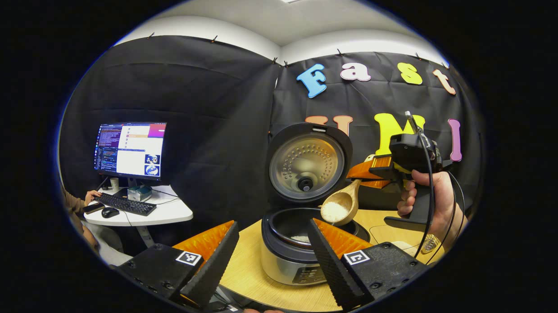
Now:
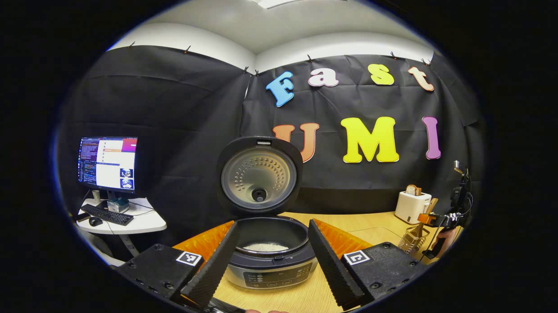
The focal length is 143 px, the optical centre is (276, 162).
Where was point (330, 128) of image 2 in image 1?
[363, 122]
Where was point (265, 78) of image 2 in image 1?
[295, 69]
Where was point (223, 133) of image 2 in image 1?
[254, 122]
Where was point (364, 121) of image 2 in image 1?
[396, 117]
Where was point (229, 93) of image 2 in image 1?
[260, 82]
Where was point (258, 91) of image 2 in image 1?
[289, 82]
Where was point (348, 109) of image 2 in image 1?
[381, 104]
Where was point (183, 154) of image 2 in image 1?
[212, 141]
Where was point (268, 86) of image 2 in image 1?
[299, 77]
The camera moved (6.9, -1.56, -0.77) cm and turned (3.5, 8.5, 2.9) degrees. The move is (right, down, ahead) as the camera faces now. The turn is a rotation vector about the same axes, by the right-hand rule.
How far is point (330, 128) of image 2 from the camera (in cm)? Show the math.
In image 1: (363, 122)
Lens distortion: too large to triangulate
Depth by eye ≈ 76.6 cm
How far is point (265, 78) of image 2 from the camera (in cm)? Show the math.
In image 1: (295, 69)
Lens distortion: too large to triangulate
Depth by eye ≈ 106.7 cm
